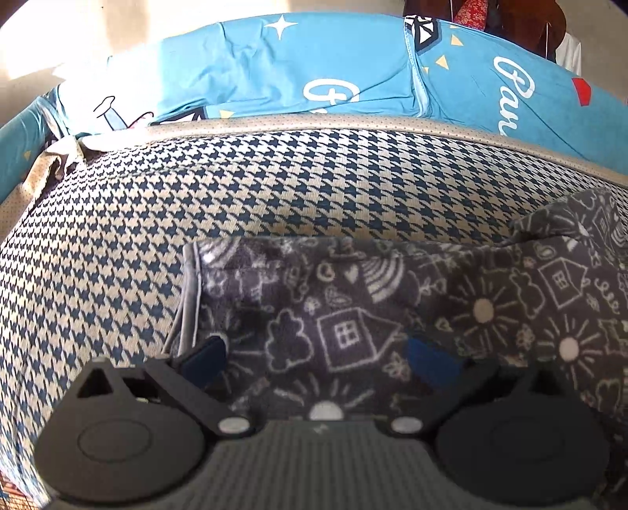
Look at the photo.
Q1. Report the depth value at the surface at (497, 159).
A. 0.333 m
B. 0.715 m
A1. A

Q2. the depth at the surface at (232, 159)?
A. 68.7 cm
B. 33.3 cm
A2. B

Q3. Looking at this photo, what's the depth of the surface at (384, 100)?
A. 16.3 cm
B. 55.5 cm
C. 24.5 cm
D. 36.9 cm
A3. D

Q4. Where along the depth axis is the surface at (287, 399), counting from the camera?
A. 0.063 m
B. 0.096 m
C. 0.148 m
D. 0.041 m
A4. C

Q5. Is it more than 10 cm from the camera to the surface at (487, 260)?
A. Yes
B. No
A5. A

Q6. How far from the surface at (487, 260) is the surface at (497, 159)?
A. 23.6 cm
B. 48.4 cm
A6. A

